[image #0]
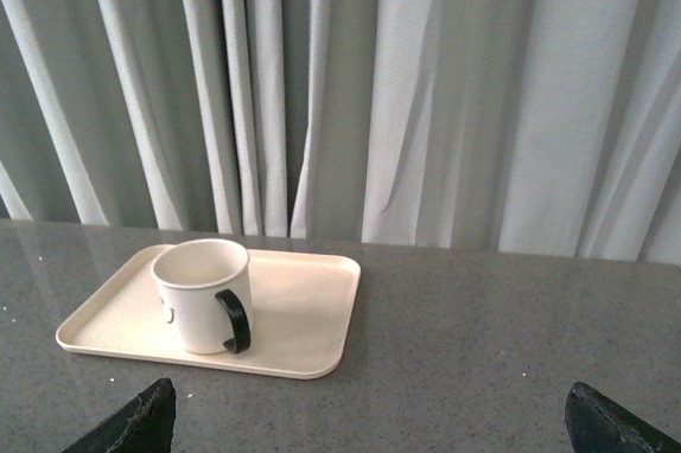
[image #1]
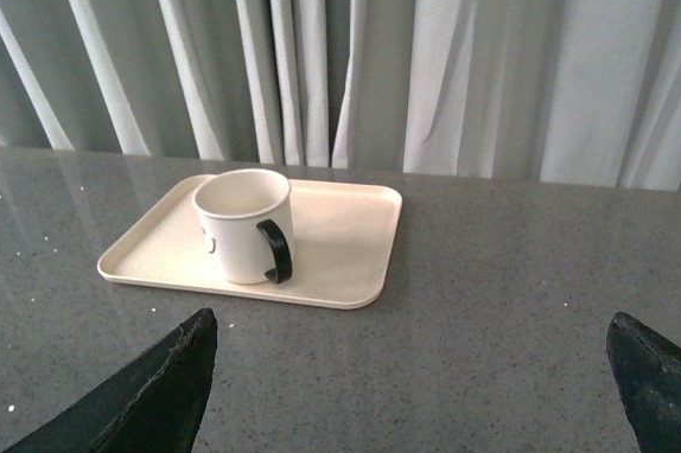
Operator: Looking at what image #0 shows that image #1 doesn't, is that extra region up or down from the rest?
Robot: Up
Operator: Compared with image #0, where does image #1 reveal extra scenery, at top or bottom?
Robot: Bottom
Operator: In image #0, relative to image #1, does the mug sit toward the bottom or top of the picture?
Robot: Bottom
